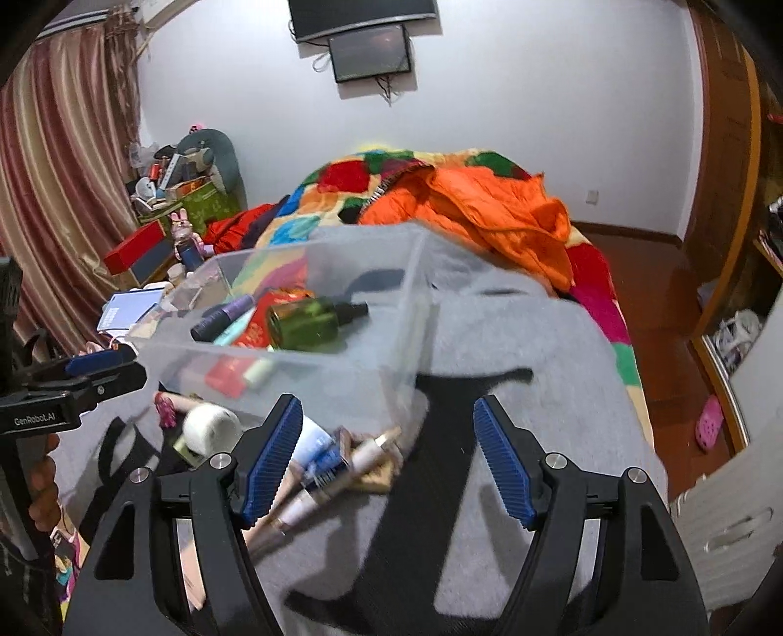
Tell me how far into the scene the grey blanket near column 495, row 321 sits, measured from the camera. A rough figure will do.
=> I'd say 10 inches.
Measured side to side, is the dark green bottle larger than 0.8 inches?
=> yes
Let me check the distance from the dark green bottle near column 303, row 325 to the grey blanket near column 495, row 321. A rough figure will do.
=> Around 6 inches, point to point.
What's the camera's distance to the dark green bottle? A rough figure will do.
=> 9 inches or so.
